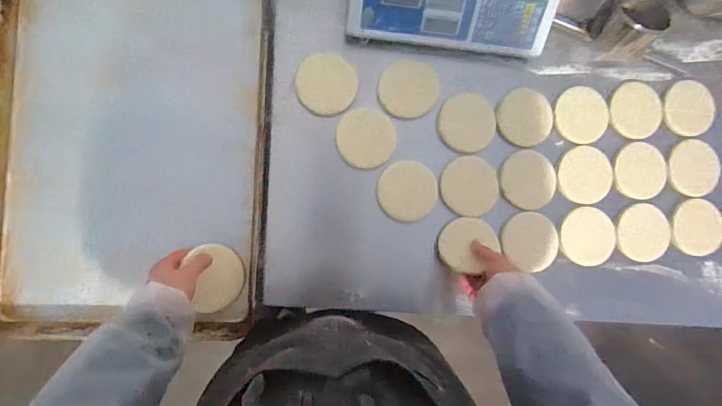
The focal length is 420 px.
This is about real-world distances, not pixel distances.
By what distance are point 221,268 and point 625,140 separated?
28.84 inches

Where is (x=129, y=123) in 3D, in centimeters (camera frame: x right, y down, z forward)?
(-37.1, -12.7, 67.3)

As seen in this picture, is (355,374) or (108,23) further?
(108,23)

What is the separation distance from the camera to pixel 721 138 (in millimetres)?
876

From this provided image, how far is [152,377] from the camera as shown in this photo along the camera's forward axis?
46.6 cm

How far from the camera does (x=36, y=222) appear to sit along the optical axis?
0.644 metres

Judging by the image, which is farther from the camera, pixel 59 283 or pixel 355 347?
pixel 59 283

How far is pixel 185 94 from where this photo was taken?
0.695 metres

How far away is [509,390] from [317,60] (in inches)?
22.00

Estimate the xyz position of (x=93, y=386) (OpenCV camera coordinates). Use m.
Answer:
(-0.267, 0.184, 0.419)

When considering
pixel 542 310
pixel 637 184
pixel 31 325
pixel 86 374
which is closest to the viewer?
pixel 86 374

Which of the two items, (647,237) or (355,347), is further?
(647,237)

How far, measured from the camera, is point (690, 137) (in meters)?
0.765

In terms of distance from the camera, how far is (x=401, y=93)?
2.306 ft

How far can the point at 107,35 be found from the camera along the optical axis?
2.143 ft

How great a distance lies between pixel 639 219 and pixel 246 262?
68.2 centimetres

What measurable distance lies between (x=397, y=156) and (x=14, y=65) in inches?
24.01

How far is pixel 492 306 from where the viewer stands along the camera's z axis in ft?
1.830

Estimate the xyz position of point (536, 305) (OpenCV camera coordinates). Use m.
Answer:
(0.225, 0.131, 0.538)

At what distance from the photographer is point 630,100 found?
75.0 cm

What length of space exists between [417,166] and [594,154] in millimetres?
320

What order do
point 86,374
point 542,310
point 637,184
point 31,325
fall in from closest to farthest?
point 86,374 → point 542,310 → point 31,325 → point 637,184

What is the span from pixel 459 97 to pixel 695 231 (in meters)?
0.495
